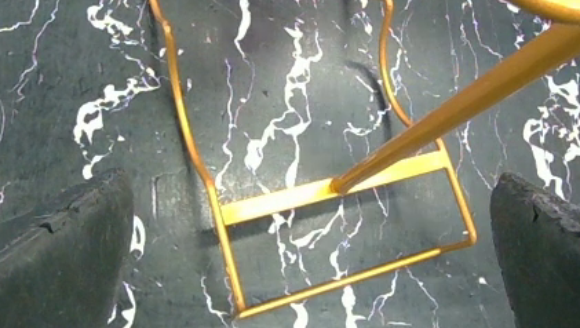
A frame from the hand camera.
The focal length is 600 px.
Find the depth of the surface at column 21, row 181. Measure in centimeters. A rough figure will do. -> approximately 36 centimeters
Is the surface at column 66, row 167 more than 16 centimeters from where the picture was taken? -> yes
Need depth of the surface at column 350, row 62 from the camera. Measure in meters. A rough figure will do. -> approximately 0.43 meters
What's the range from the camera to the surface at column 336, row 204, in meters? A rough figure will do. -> approximately 0.40 meters
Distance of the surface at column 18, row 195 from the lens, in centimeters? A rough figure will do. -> approximately 36 centimeters
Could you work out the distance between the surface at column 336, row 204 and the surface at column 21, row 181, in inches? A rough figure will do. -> approximately 8 inches
